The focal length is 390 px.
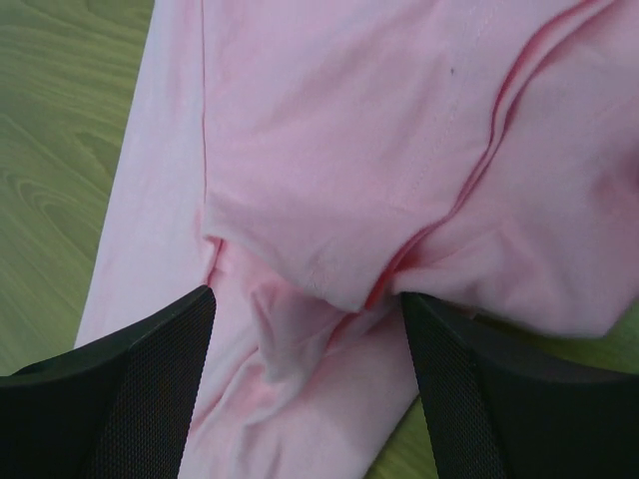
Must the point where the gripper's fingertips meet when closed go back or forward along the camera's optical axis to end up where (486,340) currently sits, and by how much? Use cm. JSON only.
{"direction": "back", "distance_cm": 5.9}

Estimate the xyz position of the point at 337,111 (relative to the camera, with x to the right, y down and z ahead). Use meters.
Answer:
(0.006, -0.054, 0.162)

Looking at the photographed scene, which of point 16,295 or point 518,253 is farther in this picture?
point 16,295

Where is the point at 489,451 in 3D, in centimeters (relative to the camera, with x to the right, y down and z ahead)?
(3.2, 4.0, 7.4)

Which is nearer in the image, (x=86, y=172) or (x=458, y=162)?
(x=458, y=162)

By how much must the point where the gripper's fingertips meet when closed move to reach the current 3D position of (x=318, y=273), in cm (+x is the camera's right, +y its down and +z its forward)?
(0.4, -0.6, 1.5)

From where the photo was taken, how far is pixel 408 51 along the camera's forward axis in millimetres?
143

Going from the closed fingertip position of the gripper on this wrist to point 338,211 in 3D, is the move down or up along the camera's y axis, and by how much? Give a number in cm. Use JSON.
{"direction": "up", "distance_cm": 3.2}

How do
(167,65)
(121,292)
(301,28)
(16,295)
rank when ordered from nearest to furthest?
1. (301,28)
2. (167,65)
3. (121,292)
4. (16,295)

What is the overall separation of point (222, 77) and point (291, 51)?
4.6 cm

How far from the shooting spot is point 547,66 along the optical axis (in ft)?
0.41

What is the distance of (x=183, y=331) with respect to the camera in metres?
0.12

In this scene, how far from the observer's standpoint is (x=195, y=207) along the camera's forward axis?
0.22 meters

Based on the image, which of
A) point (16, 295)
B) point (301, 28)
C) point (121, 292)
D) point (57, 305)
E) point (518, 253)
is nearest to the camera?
point (518, 253)

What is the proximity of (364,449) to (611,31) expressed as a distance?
173 millimetres

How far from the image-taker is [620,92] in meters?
0.11

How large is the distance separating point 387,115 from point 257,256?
8.9 centimetres

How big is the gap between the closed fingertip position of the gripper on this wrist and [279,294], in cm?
3.3

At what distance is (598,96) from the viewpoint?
0.385 feet

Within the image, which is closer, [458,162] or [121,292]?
[458,162]

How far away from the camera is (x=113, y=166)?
0.893ft

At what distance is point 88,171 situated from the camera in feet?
0.96

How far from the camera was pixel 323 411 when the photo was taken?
0.18 metres

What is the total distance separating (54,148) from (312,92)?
0.884 ft

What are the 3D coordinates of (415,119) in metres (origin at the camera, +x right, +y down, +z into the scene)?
(0.035, -0.045, 0.145)

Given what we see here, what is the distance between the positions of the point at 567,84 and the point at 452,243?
61 millimetres

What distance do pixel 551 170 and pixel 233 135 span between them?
142 mm
